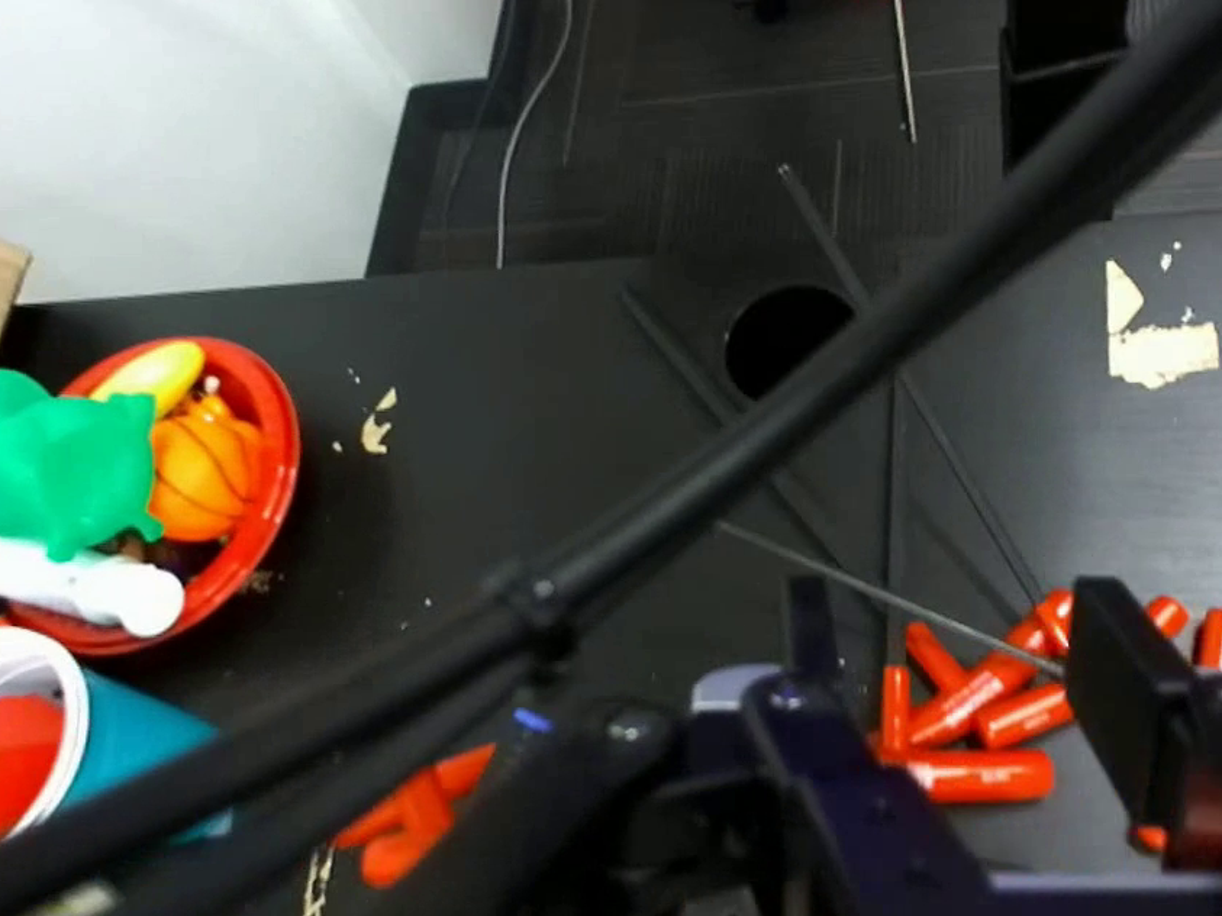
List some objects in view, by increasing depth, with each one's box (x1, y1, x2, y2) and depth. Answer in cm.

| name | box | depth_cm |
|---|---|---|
| red handled screwdriver | [899, 748, 1055, 804] | 43.9 |
| red handled screwdriver | [976, 684, 1074, 749] | 44.2 |
| red handled screwdriver | [877, 665, 912, 759] | 46.1 |
| blue cup | [59, 668, 232, 841] | 46.7 |
| red handled screwdriver | [905, 622, 967, 693] | 47.1 |
| orange toy basketball | [149, 415, 255, 542] | 51.0 |
| yellow plastic toy | [88, 339, 204, 417] | 55.0 |
| red bowl | [7, 336, 302, 657] | 56.0 |

